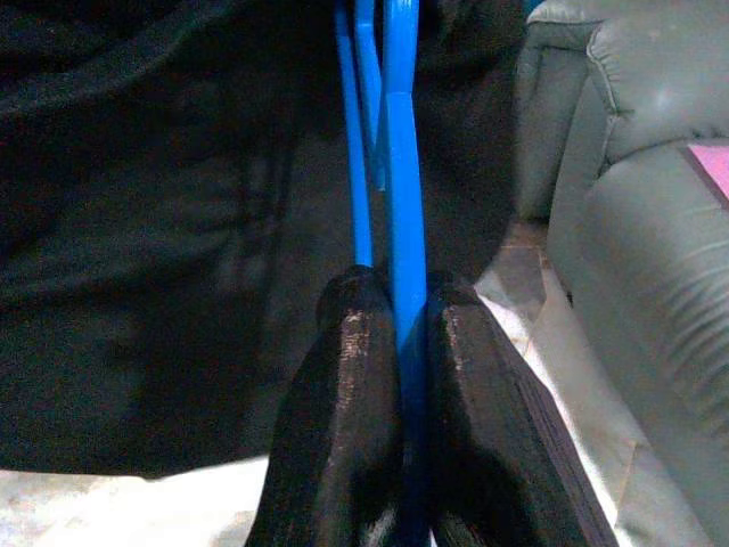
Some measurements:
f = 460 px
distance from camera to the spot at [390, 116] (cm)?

Estimated at 9.0cm.

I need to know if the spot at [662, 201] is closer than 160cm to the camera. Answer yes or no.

yes

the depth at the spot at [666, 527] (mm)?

Around 731mm.

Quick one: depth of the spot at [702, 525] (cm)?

72.4cm.

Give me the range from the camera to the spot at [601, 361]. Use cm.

Somewhere near 85.3cm.

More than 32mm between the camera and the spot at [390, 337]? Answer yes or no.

yes

